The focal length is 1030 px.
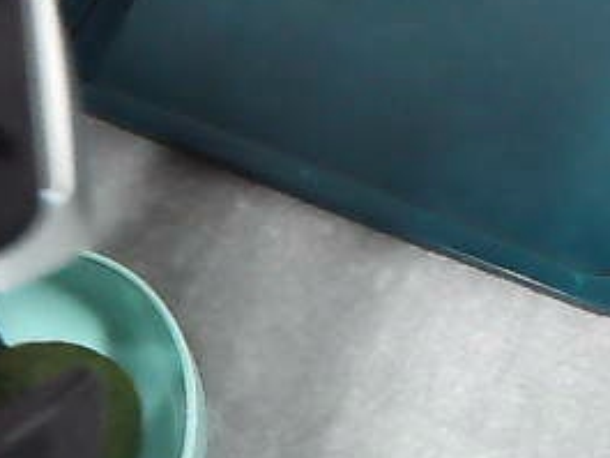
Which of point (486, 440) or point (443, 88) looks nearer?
point (486, 440)

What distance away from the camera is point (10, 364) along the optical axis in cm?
27.0

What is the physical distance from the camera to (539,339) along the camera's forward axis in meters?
0.35

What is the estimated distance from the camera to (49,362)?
0.926ft

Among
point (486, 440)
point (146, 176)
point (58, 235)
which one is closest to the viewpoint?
point (58, 235)

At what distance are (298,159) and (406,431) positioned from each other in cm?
10.9

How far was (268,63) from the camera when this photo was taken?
0.42 m

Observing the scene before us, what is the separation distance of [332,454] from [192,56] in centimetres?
17.0

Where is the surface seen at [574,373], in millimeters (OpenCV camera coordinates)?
(90, 50, 347)

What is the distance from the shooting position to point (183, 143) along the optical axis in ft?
1.35

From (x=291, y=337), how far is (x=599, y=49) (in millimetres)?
158

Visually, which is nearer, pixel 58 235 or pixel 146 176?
pixel 58 235

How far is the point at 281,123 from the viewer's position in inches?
15.99

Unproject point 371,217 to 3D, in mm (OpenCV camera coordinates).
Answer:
(24, -4, 380)

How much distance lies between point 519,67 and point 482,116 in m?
0.03

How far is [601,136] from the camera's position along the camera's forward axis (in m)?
0.37

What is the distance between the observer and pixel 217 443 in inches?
14.60

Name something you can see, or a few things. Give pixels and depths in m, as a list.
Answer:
- dark green tray (417, 35): 0.405 m
